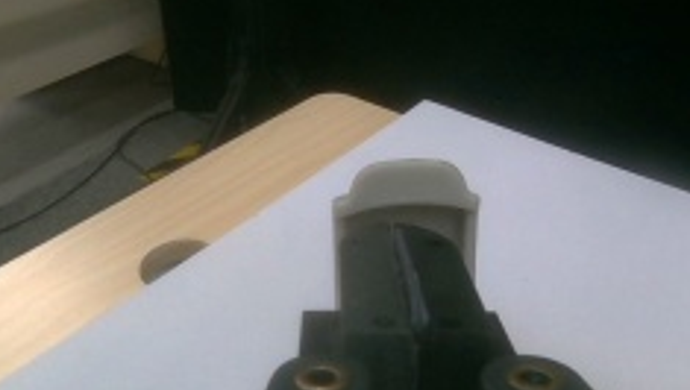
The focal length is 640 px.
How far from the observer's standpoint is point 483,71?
863mm

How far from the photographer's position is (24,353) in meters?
0.334

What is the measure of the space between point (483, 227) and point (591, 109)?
427mm

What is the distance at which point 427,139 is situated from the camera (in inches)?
19.03

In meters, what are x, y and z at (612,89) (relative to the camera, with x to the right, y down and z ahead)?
(0.299, -0.117, 0.729)

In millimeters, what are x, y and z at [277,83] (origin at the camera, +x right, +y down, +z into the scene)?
(-147, -240, 1400)

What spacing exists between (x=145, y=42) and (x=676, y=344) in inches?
61.61

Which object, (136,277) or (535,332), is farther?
(136,277)

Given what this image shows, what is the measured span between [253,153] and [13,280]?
0.196 metres

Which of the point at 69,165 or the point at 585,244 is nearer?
the point at 585,244

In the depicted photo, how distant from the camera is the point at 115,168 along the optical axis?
1.651 m

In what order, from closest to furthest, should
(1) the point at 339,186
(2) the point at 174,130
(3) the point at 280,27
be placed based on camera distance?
(1) the point at 339,186 → (3) the point at 280,27 → (2) the point at 174,130

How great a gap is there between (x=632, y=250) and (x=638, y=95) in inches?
15.28

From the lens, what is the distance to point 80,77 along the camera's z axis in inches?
80.60

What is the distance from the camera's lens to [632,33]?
69.3cm

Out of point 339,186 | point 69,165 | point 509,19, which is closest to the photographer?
point 339,186

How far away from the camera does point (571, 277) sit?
0.362m

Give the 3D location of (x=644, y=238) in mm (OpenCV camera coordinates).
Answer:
(182, 27, 391)

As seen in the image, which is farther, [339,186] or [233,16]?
[233,16]

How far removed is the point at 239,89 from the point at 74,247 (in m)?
1.052

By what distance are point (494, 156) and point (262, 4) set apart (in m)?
0.951

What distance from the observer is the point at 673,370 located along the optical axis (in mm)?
308

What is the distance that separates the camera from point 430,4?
35.54 inches
